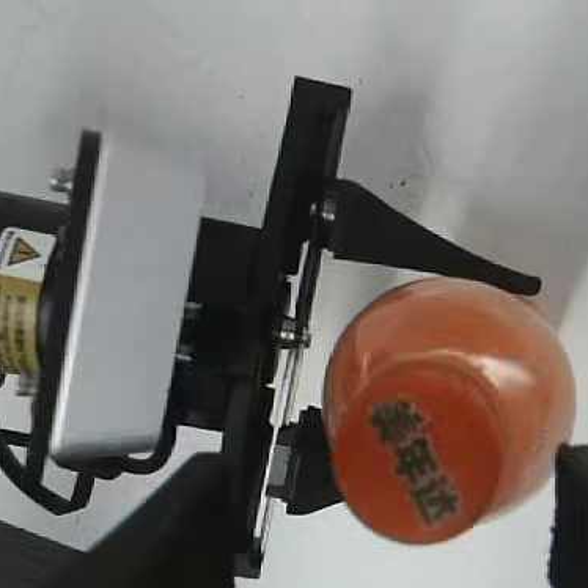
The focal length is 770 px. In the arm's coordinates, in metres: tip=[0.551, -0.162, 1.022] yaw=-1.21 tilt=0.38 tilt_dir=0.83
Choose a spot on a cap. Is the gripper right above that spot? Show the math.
Cap: at (414, 464)
Spot straight below the gripper: (400, 498)
Offset right in the picture ≈ 0.002 m
Offset up in the picture ≈ 0.006 m
Picture right, in the arm's axes = (cos(yaw), sin(yaw)) = (cos(-1.21), sin(-1.21)) = (0.353, -0.936)
Picture up, in the arm's axes = (-sin(yaw), cos(yaw)) = (0.936, 0.353)
Move = offset right * picture right + offset up * picture up = 0.002 * (0.353, -0.936) + 0.006 * (0.936, 0.353) = (0.006, 0.000) m
Target = tip + move = (0.551, -0.162) + (0.006, 0.000) = (0.557, -0.162) m
Distance to move = sqrt(0.006^2 + 0.000^2) = 0.006 m
Lined up (within 0.02 m)? 0.006 < 0.02, so yes
